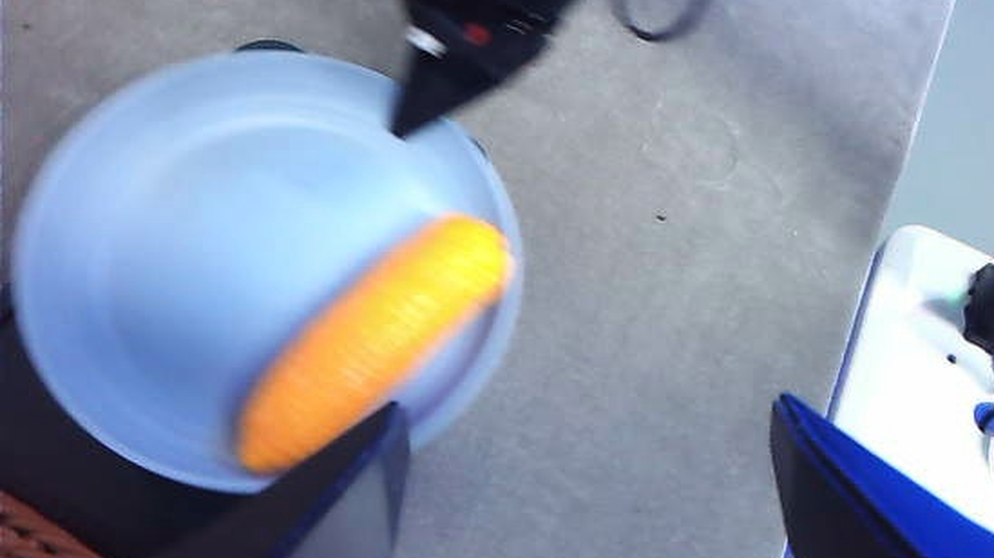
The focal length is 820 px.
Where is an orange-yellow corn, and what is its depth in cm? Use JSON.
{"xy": [431, 285], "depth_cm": 37.5}
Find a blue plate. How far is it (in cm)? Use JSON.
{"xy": [223, 194], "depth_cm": 38.7}
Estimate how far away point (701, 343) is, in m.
0.461
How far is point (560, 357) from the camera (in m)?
0.438
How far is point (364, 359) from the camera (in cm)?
35.6
